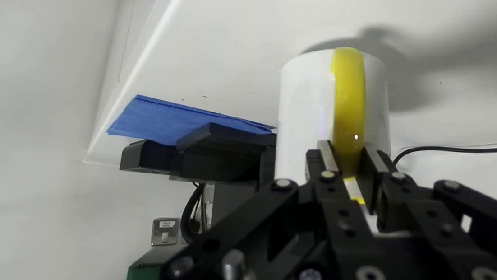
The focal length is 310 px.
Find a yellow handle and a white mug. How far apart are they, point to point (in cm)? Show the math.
Yellow handle: at (347, 66), depth ≈ 16.7 cm
White mug: at (307, 109), depth ≈ 18.8 cm
Difference in the image plane ≈ 3.0 cm
Depth difference = 18.8 - 16.7 = 2.1 cm
Distance = sqrt(difference in the image plane^2 + depth difference^2) = sqrt(3.0^2 + 2.1^2) = 3.7 cm
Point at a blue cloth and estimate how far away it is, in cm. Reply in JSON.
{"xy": [155, 120], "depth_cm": 45.4}
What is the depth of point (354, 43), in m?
0.232
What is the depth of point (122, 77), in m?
0.362
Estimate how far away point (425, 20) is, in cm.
20.1
